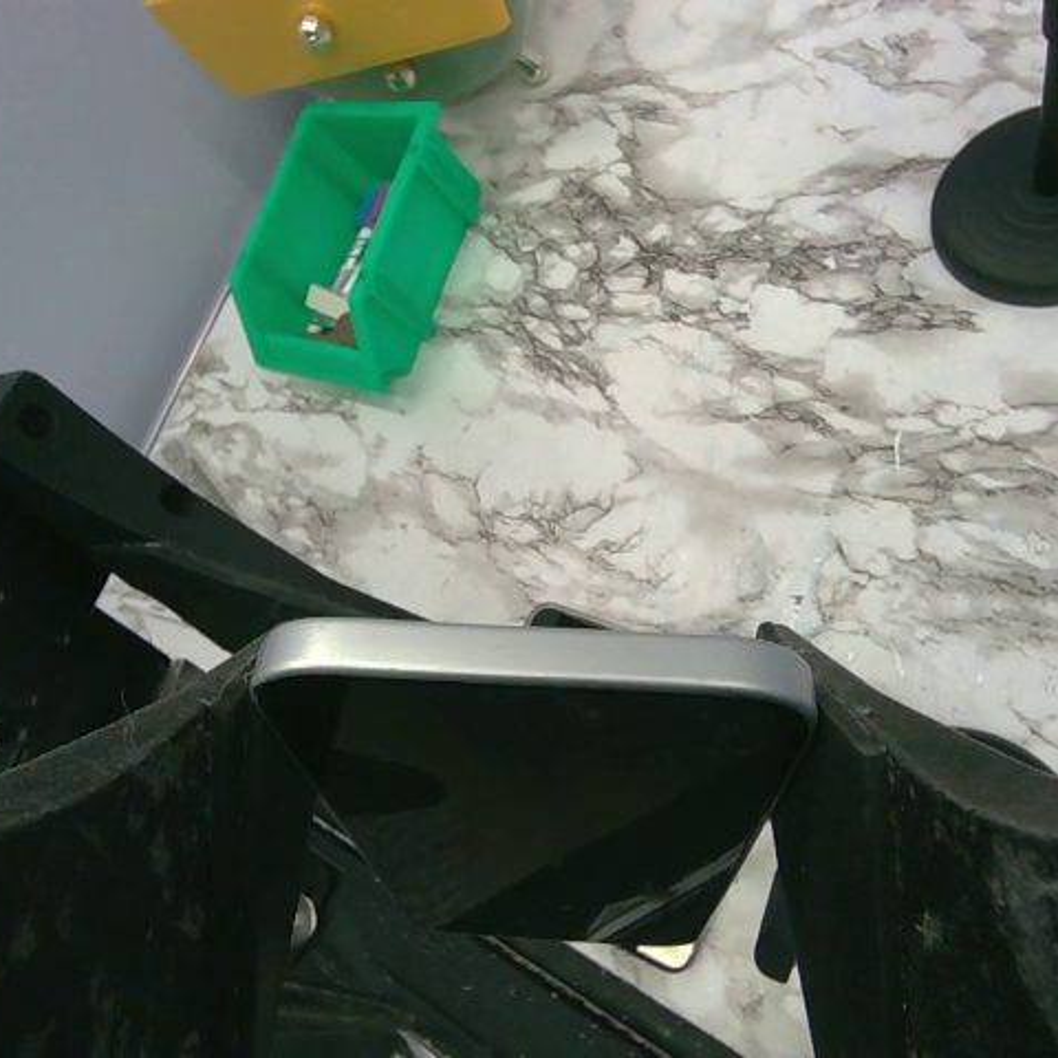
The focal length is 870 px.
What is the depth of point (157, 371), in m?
0.725
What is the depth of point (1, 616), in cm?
18.0
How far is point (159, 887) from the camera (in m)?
0.086
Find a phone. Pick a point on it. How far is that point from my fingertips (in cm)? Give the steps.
Where the fingertips would meet: at (539, 649), depth ≈ 14.9 cm
Phone: at (525, 781), depth ≈ 11.8 cm
Forward = object depth - fingertip depth = 11.8 - 14.9 = -3.1 cm
Right of the fingertips ≈ -0.1 cm
Down from the fingertips ≈ 1.4 cm
Straight-line distance = √(forward² + right² + down²) = √((-3.1)² + (-0.1)² + 1.4²) = 3.4 cm
